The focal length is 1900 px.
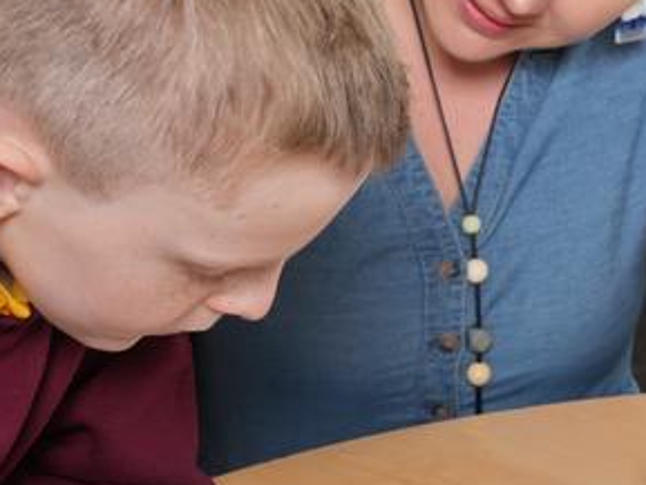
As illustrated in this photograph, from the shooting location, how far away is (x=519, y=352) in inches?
58.9

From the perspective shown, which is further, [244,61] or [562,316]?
[562,316]

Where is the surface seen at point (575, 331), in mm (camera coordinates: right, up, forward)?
(201, -71, 1512)

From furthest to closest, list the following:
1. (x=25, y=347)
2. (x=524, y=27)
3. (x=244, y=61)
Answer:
(x=524, y=27) > (x=25, y=347) > (x=244, y=61)

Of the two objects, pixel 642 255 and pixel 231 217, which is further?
pixel 642 255

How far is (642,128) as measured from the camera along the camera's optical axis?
58.6 inches

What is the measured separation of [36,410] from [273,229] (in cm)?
24

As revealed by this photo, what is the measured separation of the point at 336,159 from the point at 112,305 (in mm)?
134

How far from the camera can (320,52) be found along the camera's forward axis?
0.87 meters

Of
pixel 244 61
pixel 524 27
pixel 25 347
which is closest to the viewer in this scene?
pixel 244 61

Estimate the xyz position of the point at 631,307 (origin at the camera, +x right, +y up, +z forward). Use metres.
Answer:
(0.25, -0.05, 1.56)

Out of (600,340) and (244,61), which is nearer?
(244,61)

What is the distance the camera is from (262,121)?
0.86m

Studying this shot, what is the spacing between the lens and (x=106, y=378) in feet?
3.72

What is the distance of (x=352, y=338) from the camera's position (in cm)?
150

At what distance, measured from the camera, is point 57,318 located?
0.96 metres

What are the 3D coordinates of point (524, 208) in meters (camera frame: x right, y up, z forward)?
(0.16, 0.03, 1.49)

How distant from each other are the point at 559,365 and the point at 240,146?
701mm

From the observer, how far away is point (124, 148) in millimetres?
864

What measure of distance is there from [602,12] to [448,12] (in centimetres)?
11

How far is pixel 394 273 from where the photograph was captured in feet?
4.88

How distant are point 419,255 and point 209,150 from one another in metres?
0.63

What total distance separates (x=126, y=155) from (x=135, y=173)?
0.01m
